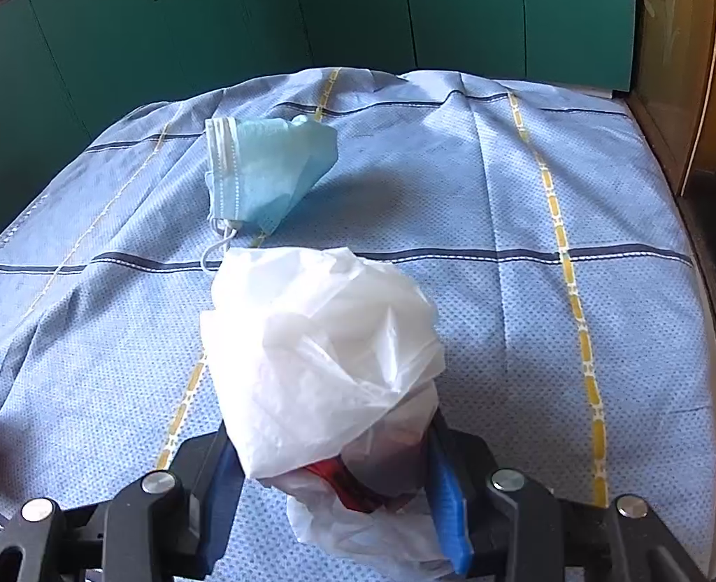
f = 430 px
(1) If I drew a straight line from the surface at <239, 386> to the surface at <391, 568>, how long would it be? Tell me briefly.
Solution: Around 7.0cm.
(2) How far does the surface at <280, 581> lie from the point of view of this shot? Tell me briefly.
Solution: About 10.9cm.
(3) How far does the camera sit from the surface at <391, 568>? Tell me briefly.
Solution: It's 10.2cm away.
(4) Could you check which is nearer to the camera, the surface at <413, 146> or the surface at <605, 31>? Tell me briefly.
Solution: Closer: the surface at <413, 146>
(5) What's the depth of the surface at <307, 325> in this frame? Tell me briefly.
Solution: Around 8.9cm.
